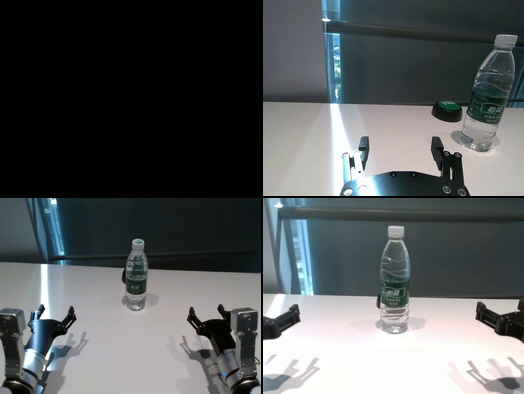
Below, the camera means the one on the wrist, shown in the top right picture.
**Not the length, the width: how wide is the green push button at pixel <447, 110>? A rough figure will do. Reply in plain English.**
Around 8 cm across.

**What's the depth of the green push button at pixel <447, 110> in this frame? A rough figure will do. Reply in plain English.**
Roughly 44 cm.

